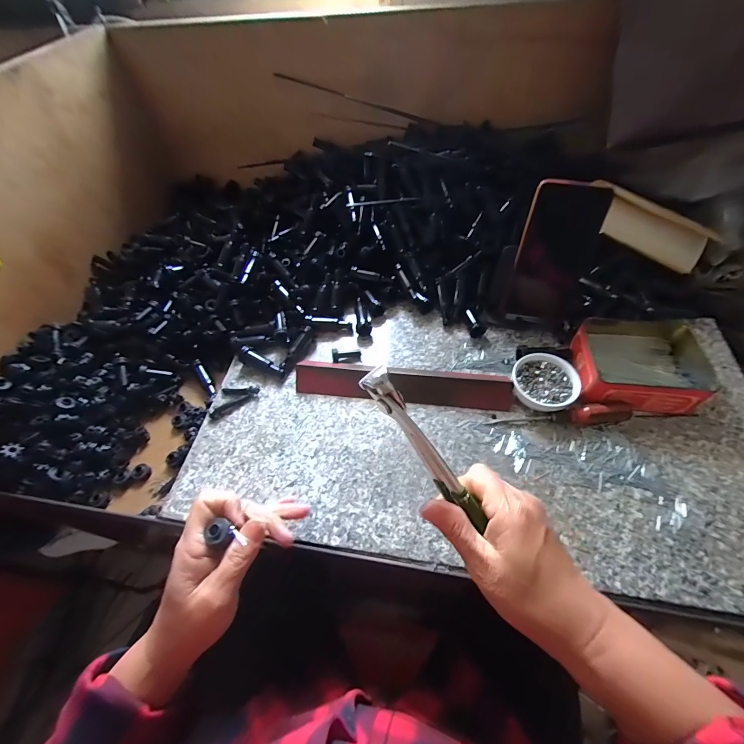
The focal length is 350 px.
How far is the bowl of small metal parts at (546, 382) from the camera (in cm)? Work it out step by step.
Endpoints: (511, 381), (581, 381)
Physical span ≈ 8.2 cm
Span in pixels = 581 − 511 = 70 px
Depth = focal length × physical span ÷ span in pixels = 350 × 8.2 ÷ 70 = 41.0 cm
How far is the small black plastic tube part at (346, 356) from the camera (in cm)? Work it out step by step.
Endpoints: (331, 355), (361, 356)
Physical span ≈ 3.9 cm
Span in pixels = √((361 − 331)² + (356 − 355)²) = 30 px
Depth = focal length × physical span ÷ span in pixels = 350 × 3.9 ÷ 30 = 45.5 cm
